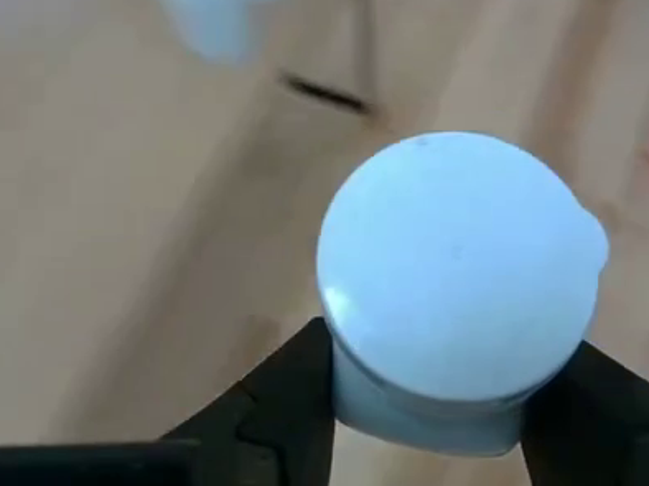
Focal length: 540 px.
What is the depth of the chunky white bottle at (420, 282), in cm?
7.6
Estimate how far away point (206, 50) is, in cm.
25.7
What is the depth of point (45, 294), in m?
0.22
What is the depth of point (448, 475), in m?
0.33
